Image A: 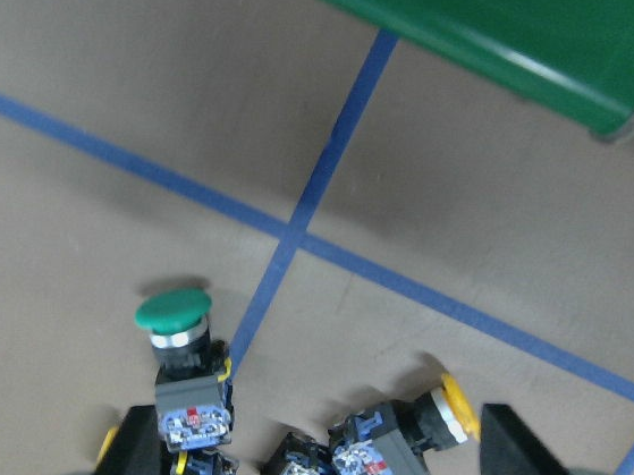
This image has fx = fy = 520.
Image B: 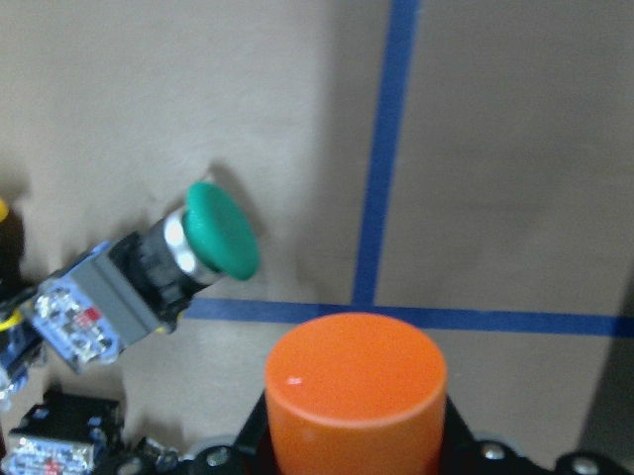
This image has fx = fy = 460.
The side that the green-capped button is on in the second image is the left.
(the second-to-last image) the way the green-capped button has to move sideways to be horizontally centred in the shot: right.
